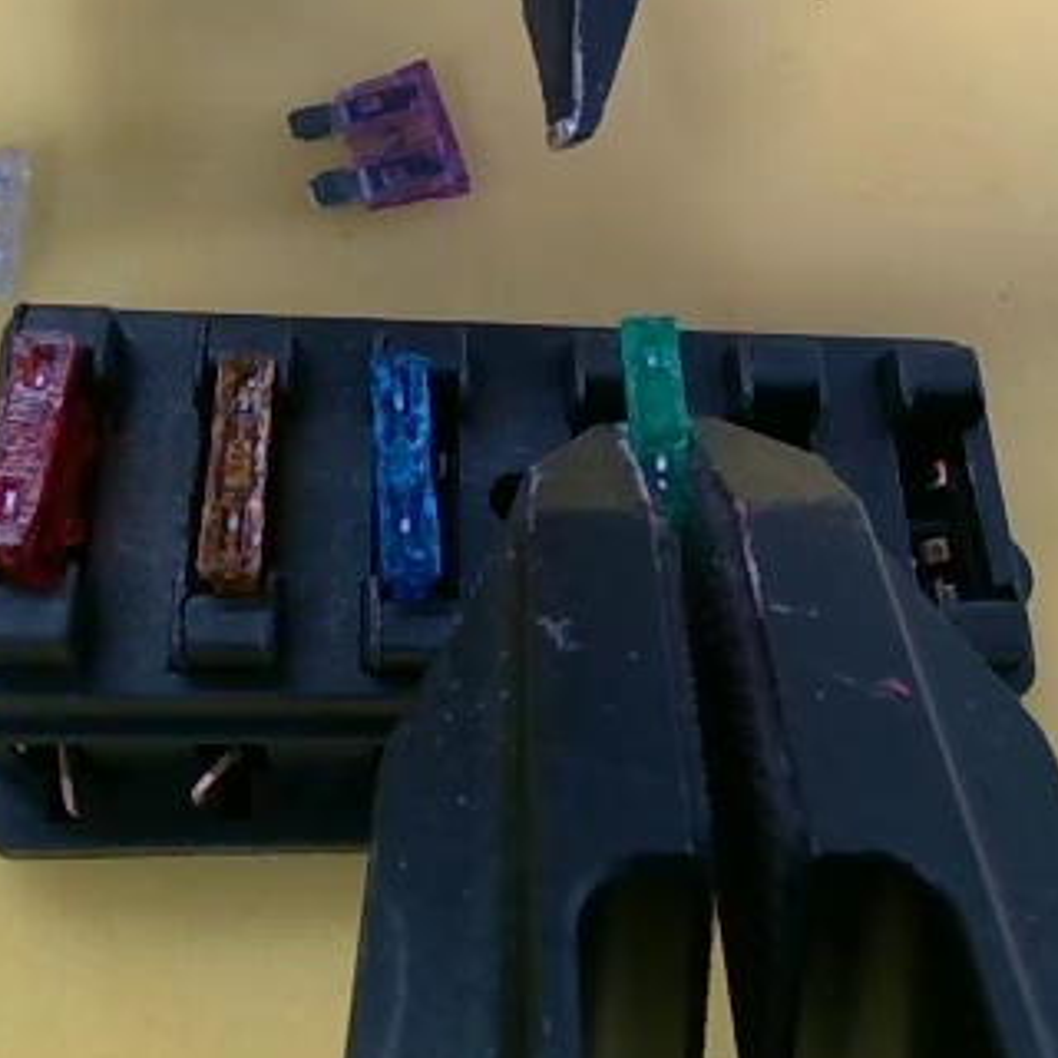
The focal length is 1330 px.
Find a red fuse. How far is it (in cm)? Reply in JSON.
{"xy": [24, 510], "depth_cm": 10.2}
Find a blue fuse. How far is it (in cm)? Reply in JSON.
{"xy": [405, 500], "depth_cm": 11.3}
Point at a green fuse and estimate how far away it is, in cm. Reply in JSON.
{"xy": [649, 342], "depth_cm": 11.2}
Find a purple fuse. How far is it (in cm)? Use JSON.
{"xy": [391, 120], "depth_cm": 15.7}
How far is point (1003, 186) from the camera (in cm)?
16.9
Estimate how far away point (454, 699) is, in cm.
6.7
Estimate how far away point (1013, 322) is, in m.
0.159
